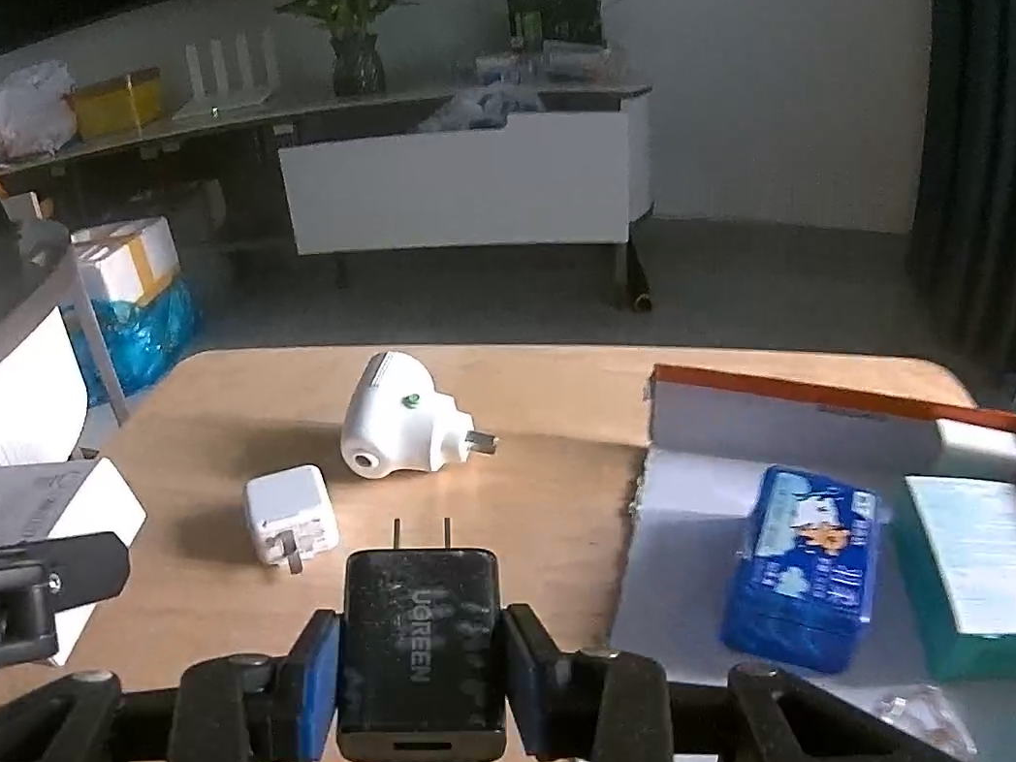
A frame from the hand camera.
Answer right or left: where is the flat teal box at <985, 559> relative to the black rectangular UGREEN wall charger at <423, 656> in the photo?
right
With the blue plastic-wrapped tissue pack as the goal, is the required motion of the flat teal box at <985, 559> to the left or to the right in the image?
left
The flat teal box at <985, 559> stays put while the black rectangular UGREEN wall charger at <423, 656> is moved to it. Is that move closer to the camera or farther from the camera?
farther
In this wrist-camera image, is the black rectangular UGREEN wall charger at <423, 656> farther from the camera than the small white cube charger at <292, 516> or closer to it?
closer
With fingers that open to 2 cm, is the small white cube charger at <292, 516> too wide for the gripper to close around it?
Yes.
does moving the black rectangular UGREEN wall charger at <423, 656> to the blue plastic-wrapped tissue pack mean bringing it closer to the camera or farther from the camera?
farther
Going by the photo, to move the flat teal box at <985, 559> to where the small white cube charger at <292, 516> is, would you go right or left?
left
